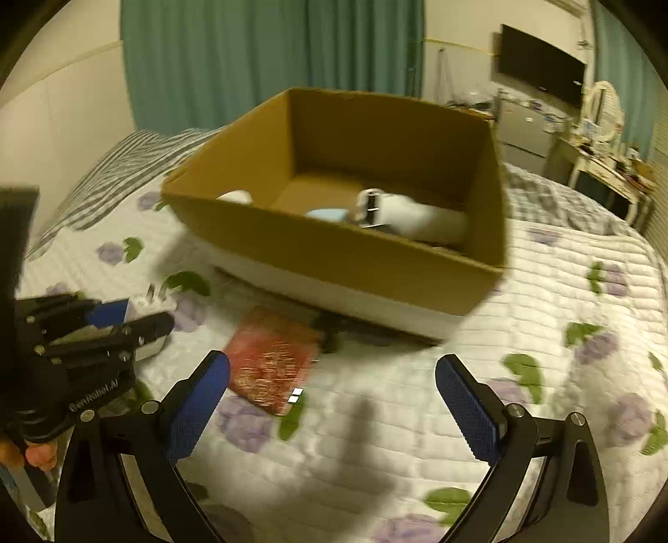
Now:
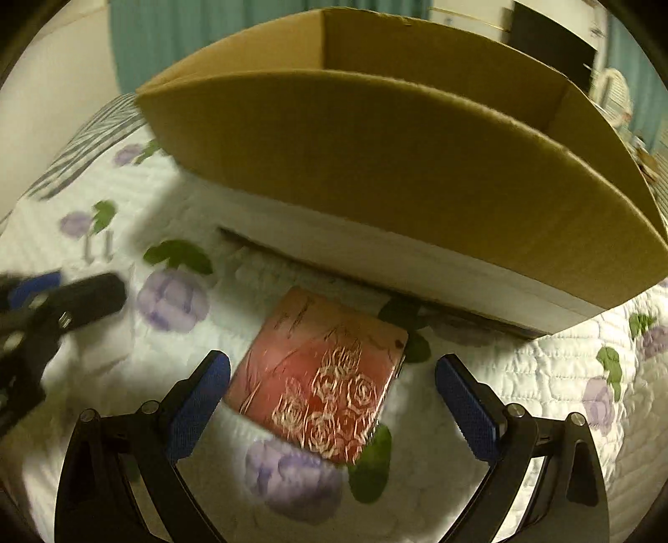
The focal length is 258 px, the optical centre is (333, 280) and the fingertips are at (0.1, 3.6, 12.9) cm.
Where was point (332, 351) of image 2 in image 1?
[275, 343]
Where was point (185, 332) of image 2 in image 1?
[191, 332]
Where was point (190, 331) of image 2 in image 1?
[193, 331]
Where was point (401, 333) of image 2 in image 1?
[320, 334]
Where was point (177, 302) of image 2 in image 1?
[186, 313]
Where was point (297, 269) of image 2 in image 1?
[262, 294]
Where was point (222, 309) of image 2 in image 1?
[214, 318]
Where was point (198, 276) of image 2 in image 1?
[200, 297]
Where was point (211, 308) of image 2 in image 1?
[207, 317]
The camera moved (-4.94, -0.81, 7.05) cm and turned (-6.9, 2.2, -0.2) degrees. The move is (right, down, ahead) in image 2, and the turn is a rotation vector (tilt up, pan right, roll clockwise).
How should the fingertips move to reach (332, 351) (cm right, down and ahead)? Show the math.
Same point in image 1: (275, 343)
Lens distortion: small
Corrected for the turn = (275, 343) rotated by (6.9, -2.2, 0.2) degrees = (266, 311)
Shift in x = 266 - 332 = -66 px
Pixels from centre = 266 - 333 = -67 px
Depth = (focal length · move right - pixels from centre · move ahead) / shift = (258 · (-4.94) - (-67) · 7.05) / (-66) = (-1274.52 - (-472.35)) / (-66) = -802.17 / (-66) = 12.2 cm
Right of the camera = (x - centre x) · depth / focal length = (332 - 333) · 12.2 / 258 = 0.0 cm
Down from the camera = (y - centre y) · depth / focal length = (351 - 280) · 12.2 / 258 = 3.4 cm
Offset = (right, down, depth) - fingertips = (0.0, 3.4, 12.2) - (0.1, 3.6, 12.9) = (-0.1, -0.2, -0.7) cm
Between the fingers? yes
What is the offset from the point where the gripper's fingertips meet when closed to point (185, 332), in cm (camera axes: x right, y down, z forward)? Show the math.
Same point in image 1: (191, 332)
Lens distortion: too large to triangulate
Estimated depth ≈ 11.9 cm
Right of the camera ≈ -7.9 cm
Down from the camera ≈ 2.8 cm
Offset = (right, down, depth) - fingertips = (-7.9, 2.8, 11.9) - (0.1, 3.6, 12.9) = (-8.0, -0.8, -1.0) cm
Between the fingers? no
